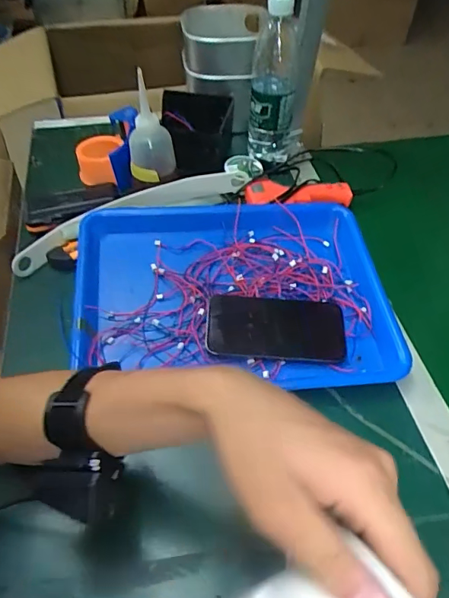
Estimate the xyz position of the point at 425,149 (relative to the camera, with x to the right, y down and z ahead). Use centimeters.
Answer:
(35.9, -26.8, 83.8)

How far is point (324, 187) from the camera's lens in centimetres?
65.4

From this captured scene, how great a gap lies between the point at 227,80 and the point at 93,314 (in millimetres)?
445

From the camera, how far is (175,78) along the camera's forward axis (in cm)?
114.4

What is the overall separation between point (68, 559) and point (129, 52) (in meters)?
1.15

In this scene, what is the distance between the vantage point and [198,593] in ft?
1.18

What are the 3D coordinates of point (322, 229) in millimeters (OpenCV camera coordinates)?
(122, -87, 585)

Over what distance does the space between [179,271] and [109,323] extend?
10.1 cm

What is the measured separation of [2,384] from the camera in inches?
14.10

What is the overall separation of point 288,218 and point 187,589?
40.9 centimetres

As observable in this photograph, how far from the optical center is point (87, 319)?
1.566ft

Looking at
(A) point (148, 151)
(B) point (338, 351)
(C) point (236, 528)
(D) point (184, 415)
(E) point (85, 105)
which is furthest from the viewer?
(E) point (85, 105)

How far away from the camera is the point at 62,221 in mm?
600

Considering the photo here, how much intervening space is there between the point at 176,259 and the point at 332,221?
203 mm

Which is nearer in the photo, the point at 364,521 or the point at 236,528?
the point at 364,521

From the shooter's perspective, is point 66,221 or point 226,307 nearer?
point 226,307

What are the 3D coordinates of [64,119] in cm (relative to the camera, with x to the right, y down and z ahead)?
(-27.5, -30.9, 80.2)

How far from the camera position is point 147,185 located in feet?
2.04

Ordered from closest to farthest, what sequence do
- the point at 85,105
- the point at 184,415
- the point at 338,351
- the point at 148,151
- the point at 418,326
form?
the point at 184,415 < the point at 338,351 < the point at 148,151 < the point at 85,105 < the point at 418,326

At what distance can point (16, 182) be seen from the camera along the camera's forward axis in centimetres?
127.1

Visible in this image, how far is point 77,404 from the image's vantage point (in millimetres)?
317

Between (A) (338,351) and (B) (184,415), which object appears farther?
(A) (338,351)

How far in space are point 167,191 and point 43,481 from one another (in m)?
0.39
